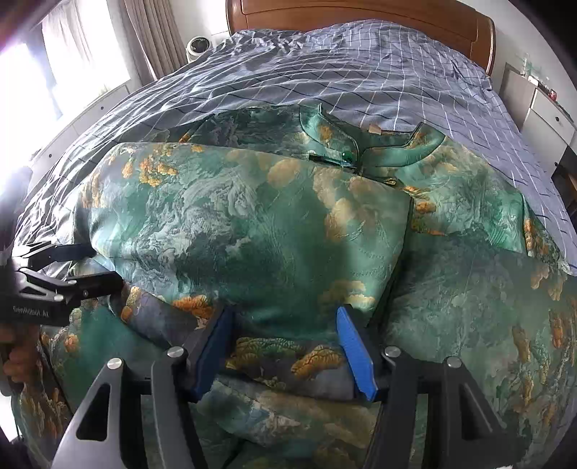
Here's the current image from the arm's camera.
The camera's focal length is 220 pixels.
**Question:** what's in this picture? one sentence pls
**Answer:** A green patterned garment lies partly folded on a bed with striped grey bedding, with black gripper parts in the foreground and at the left edge.

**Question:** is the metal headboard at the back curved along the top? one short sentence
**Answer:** The headboard's top is curved, but it looks like brown wood, not metal.

**Question:** I want to know how far point (261,271) is from the camera.
**Answer:** 4.8 in

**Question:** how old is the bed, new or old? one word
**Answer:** Unknown

**Question:** How far is point (285,228) from where the picture was taken?
**Answer:** 4.9 in

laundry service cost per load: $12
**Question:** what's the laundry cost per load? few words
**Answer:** $12 per load

